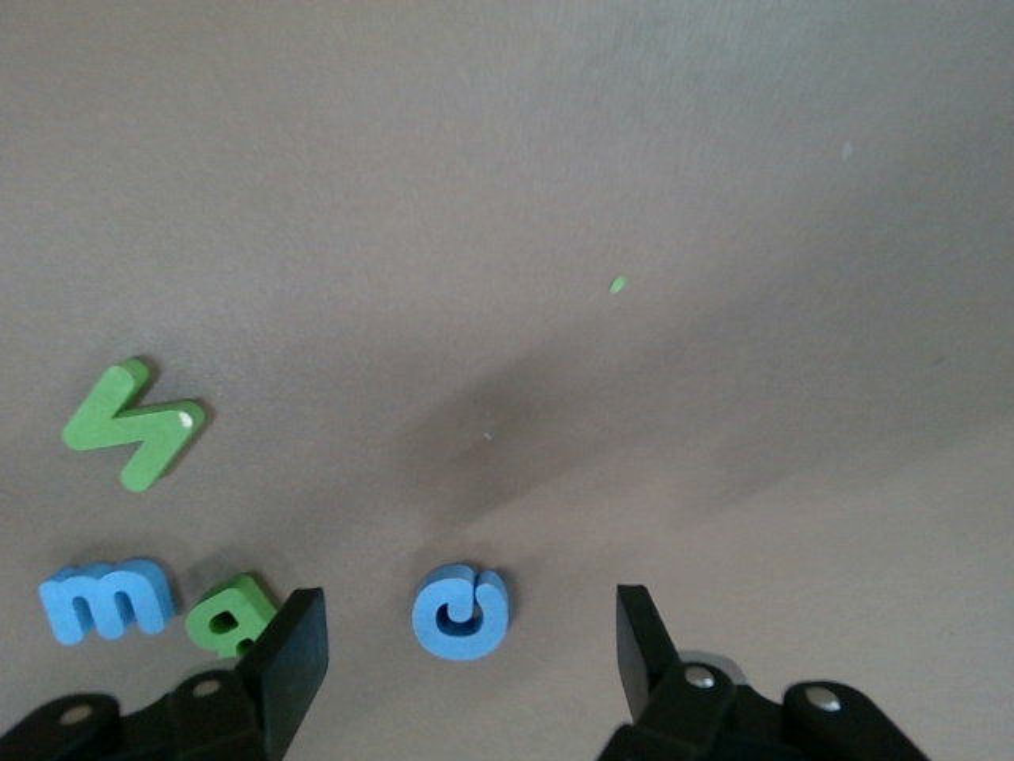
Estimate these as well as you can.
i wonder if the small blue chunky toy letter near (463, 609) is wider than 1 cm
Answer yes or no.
Yes.

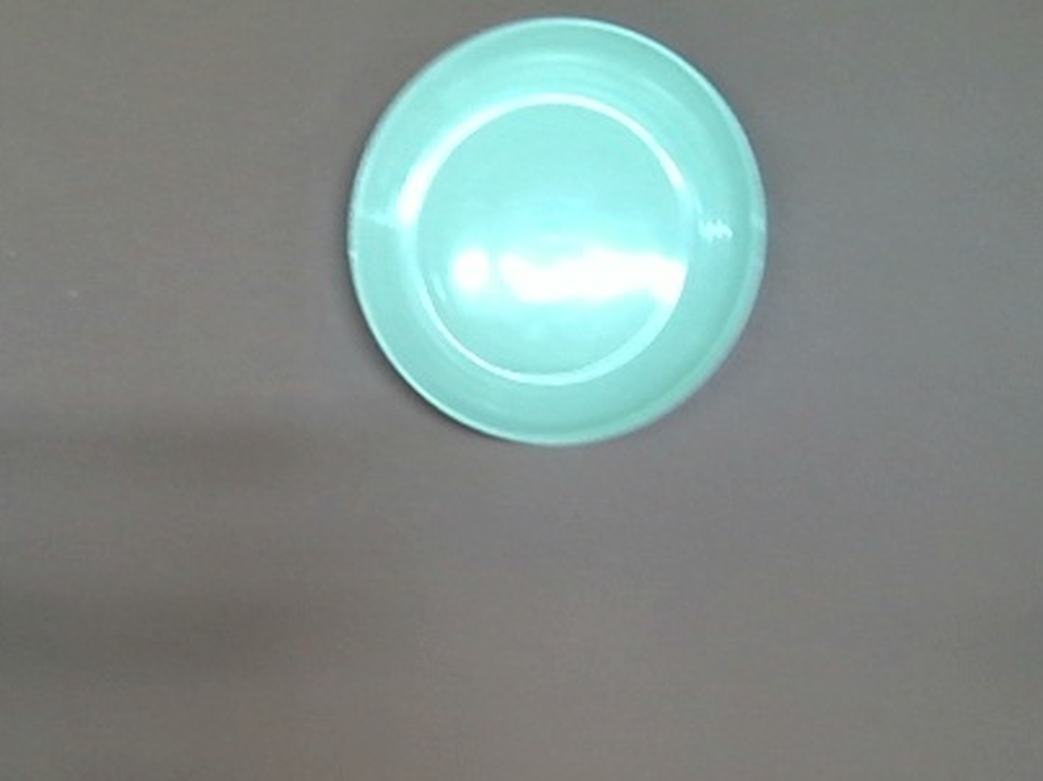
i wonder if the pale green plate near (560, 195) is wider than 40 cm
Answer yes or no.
No.

